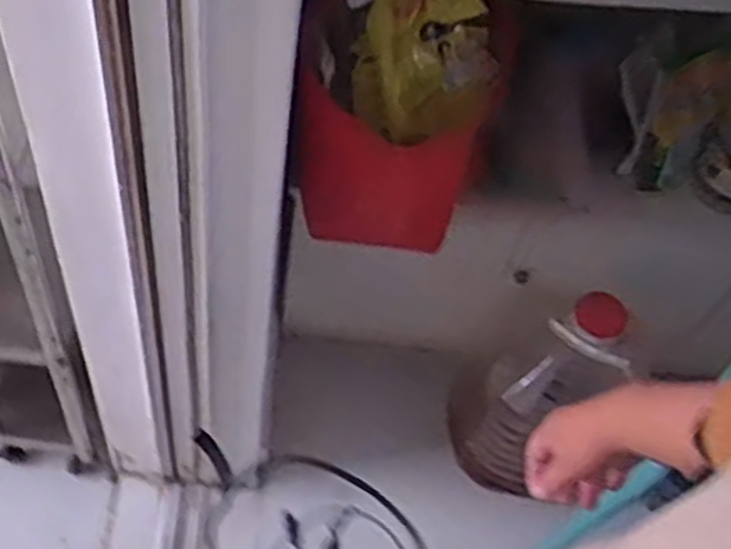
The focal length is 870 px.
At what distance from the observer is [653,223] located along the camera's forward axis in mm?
1279

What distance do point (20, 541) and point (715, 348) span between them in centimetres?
116.4

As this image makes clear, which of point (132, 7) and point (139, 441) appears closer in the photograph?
point (132, 7)

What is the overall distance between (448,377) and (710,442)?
3.573 ft

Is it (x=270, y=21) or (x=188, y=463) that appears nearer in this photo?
(x=270, y=21)

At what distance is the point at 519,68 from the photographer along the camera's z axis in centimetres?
114.7

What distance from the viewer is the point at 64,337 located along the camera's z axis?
1101mm

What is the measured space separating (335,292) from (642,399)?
2.664 feet

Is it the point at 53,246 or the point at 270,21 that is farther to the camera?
the point at 53,246

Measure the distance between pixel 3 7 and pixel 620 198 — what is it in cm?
89.8

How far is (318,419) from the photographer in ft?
5.226

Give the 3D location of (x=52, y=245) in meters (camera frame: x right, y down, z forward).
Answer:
(-0.351, -0.032, 0.931)

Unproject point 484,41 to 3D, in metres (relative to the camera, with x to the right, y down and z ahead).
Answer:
(0.139, -0.281, 1.066)

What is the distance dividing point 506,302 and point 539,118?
0.316 meters

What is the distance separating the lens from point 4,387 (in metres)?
1.319

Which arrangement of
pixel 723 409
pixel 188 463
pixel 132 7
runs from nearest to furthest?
pixel 723 409
pixel 132 7
pixel 188 463

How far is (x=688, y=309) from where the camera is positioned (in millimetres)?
1398

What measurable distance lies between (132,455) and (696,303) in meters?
0.902

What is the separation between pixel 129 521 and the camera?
1414mm

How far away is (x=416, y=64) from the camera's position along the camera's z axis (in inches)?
40.69

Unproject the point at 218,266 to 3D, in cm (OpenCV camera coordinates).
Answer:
(-16.7, -0.9, 97.2)

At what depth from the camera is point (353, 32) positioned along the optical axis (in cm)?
103.1

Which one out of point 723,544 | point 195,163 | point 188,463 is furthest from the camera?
point 188,463
